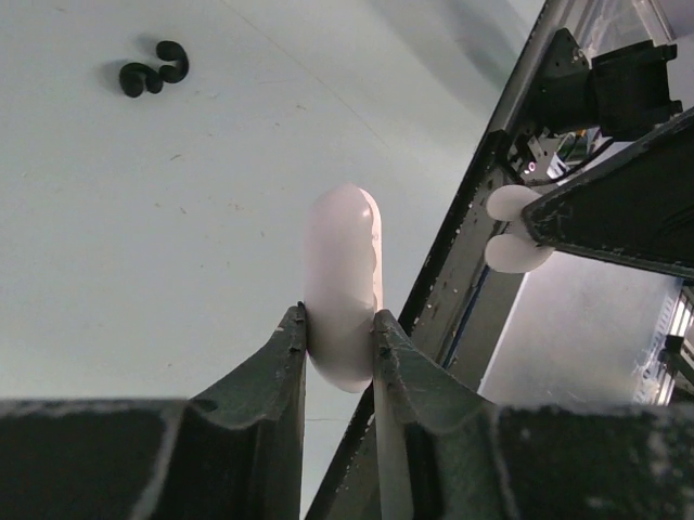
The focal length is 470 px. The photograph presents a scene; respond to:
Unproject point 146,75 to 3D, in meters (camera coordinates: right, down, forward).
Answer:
(-0.133, -0.123, 0.309)

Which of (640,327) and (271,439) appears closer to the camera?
(271,439)

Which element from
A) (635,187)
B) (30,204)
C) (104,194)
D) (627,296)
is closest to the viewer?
(635,187)

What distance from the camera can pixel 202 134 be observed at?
0.338 metres

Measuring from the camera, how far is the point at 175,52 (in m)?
0.318

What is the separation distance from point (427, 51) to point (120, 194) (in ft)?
1.022

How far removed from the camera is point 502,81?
0.511 metres

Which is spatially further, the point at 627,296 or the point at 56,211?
the point at 627,296

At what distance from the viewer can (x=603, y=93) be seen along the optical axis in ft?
1.479

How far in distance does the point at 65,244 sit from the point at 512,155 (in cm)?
43.4

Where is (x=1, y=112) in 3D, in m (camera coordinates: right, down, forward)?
(-0.204, -0.087, 0.274)

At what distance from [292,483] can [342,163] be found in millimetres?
330

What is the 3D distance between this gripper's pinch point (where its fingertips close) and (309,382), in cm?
26.4

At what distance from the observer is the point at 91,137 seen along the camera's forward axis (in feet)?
0.983

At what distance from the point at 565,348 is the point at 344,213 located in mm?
555

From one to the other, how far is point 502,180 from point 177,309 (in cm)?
36.6

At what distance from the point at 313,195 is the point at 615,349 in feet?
1.748

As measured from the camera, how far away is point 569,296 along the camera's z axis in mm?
598

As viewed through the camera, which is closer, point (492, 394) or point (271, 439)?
point (271, 439)

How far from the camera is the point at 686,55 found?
1.320ft

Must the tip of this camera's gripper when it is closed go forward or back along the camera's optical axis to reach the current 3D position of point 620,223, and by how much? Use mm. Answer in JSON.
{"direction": "back", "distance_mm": 19}

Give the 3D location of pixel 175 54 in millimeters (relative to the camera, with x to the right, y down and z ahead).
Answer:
(-117, -140, 318)

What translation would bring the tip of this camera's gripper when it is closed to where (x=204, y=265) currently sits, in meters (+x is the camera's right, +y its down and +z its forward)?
(-0.104, -0.015, 0.194)

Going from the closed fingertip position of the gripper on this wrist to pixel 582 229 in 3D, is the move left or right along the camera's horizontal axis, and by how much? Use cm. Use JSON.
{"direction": "right", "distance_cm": 6.9}

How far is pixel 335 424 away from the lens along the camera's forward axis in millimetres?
414

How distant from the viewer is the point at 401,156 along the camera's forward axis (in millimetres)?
439

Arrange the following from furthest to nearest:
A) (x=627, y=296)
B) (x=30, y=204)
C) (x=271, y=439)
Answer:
(x=627, y=296)
(x=30, y=204)
(x=271, y=439)
